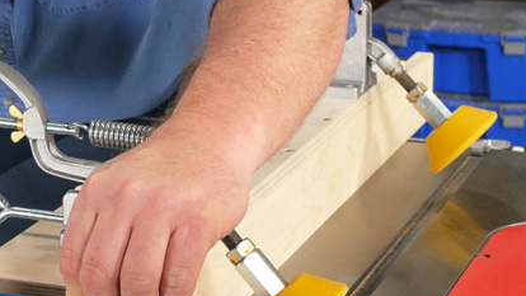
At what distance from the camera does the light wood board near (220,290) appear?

Roughly 4.4 feet.

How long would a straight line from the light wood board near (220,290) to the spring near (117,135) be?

Roughly 0.5 feet.

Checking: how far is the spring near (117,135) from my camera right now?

Roughly 4.4 feet.

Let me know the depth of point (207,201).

Roughly 3.9 feet.

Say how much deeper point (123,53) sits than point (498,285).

Roughly 1.4 feet.

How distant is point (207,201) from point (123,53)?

Roughly 2.3 feet.

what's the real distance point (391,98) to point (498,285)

Roughly 1.2 feet.

